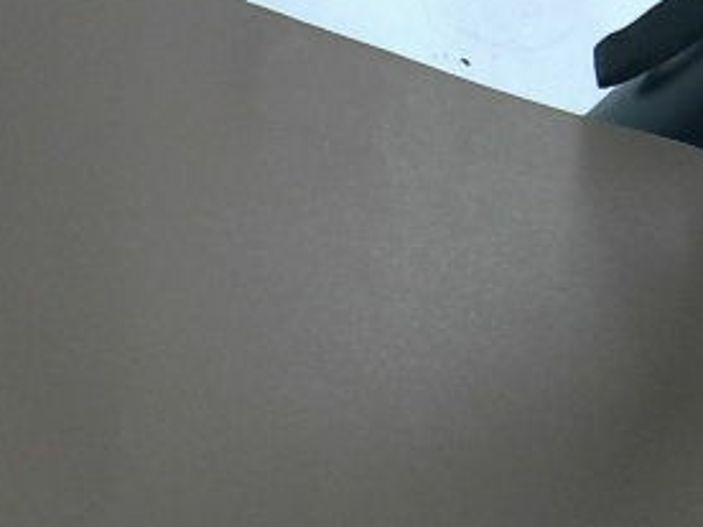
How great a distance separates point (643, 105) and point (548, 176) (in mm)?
86

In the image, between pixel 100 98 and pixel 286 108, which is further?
pixel 286 108

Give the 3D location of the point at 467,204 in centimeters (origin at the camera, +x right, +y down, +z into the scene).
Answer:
(3.2, -1.6, 33.5)

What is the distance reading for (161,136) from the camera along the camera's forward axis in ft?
1.00

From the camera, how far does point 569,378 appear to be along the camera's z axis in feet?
1.07

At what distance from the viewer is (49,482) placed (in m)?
0.26

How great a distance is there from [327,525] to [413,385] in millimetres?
45

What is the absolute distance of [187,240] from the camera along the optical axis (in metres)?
0.30

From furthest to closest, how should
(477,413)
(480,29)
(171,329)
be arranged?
(480,29), (477,413), (171,329)

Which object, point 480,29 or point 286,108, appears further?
point 480,29

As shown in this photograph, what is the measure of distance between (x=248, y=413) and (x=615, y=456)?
0.10 meters

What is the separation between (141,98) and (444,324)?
100 millimetres

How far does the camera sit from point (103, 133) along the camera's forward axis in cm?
29.9

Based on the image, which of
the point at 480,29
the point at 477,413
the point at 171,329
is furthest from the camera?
the point at 480,29

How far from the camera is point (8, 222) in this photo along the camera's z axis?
0.28 m

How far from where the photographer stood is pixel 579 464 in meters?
0.32

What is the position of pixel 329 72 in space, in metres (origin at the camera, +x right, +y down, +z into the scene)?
(-0.006, -0.053, 0.334)

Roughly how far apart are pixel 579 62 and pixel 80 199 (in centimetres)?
29.0

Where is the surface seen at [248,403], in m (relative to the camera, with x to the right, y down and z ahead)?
(-0.025, 0.034, 0.287)

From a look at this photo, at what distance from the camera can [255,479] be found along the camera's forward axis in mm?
281

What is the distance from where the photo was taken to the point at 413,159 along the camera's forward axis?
334 mm

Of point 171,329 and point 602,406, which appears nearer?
point 171,329

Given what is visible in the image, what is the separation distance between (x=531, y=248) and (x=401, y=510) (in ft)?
0.29
